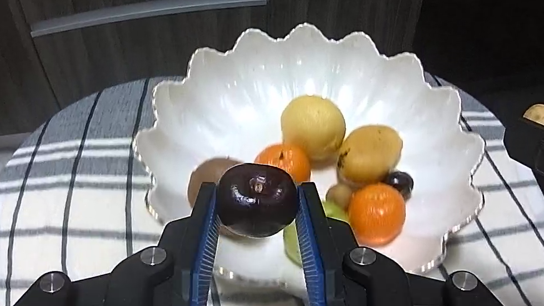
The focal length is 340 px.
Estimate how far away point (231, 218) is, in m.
0.109
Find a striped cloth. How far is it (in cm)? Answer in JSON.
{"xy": [95, 217], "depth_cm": 27.0}
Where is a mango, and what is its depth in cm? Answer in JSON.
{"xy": [371, 154], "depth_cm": 26.9}
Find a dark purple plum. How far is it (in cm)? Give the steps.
Position in the image: (257, 201)
Edge pixels: (216, 200), (298, 200)
Size in pixels = 298 - 216 = 82 px
Physical size ~ 2.7 cm
Depth = focal length * physical size / size in pixels = 340 * 2.7 / 82 = 11.2 cm
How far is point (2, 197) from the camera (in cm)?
27.6
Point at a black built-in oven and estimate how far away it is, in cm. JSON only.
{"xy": [539, 17], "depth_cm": 41.5}
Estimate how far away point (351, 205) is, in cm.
24.5
